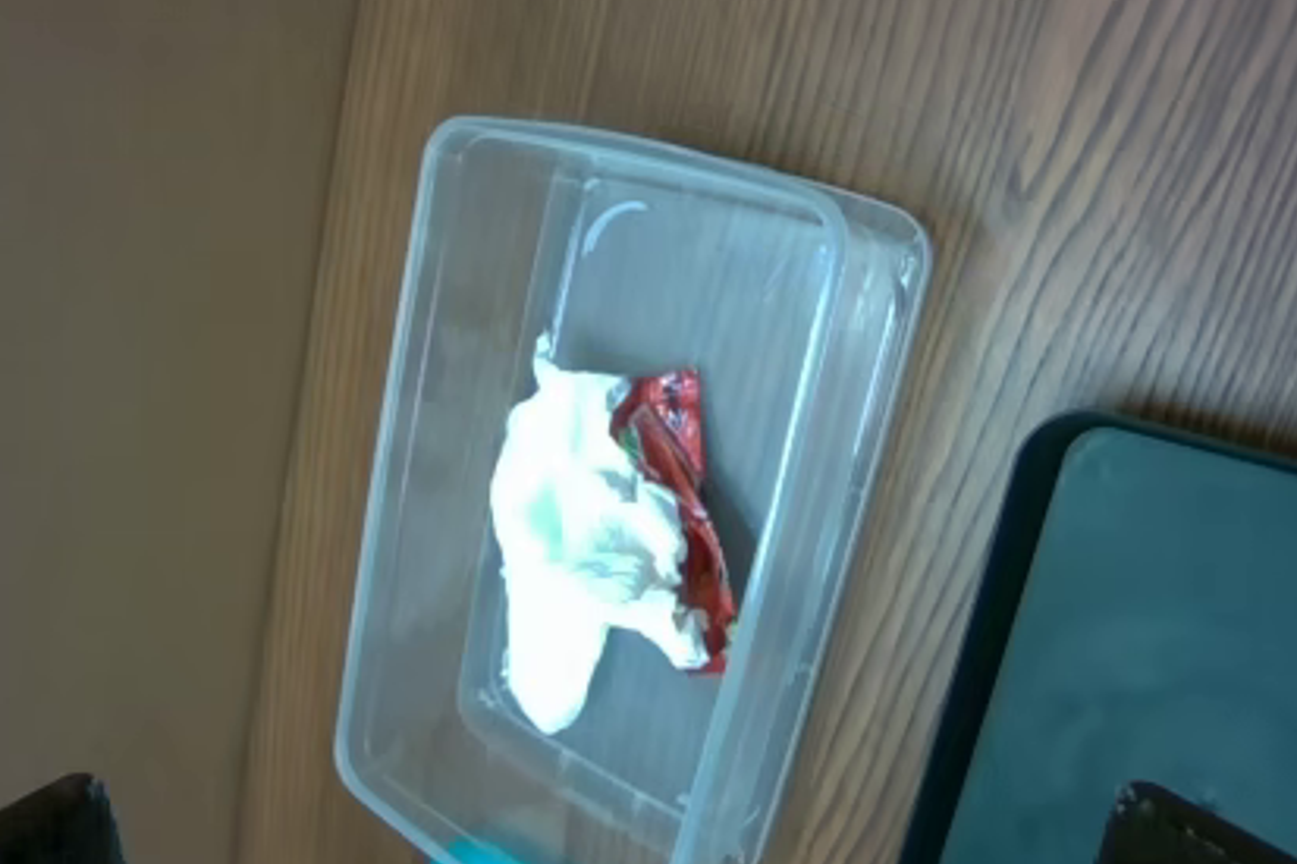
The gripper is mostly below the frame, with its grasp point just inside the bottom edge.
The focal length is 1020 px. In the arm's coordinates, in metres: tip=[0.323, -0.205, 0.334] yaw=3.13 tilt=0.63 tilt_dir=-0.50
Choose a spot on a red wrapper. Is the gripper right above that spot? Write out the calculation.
Red wrapper: at (657, 419)
Spot straight below the gripper: (1102, 448)
Error right in the image ≈ -0.184 m
Error up in the image ≈ 0.000 m
Image right, in the arm's axes = (cos(yaw), sin(yaw)) = (cos(3.13), sin(3.13)) = (-1.000, 0.012)
Image up, in the arm's axes = (-sin(yaw), cos(yaw)) = (-0.012, -1.000)
Move = error right × image right + error up × image up = -0.184 × (-1.000, 0.012) + 0.000 × (-0.012, -1.000) = (0.184, -0.002) m
Goal = tip + move = (0.323, -0.205) + (0.184, -0.002) = (0.507, -0.207) m
Length of the move = √(0.184² + (-0.002)²) = 0.184 m
Lined up (within 0.02 m)? 0.184 ≥ 0.02, so no
